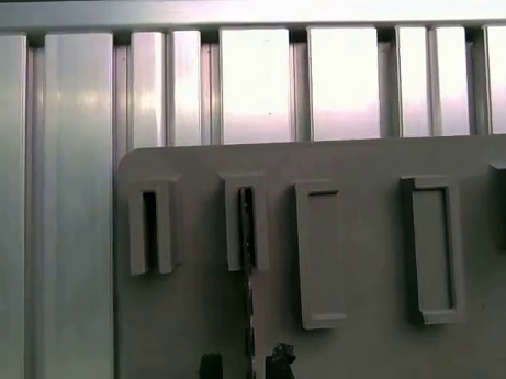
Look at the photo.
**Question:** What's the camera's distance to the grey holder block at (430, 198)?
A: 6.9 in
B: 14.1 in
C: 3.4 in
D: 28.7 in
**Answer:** A

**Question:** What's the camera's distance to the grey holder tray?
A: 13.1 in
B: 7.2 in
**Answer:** B

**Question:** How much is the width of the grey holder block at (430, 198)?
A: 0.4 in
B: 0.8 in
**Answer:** B

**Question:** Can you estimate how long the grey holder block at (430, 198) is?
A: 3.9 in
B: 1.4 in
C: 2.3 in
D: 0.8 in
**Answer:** C

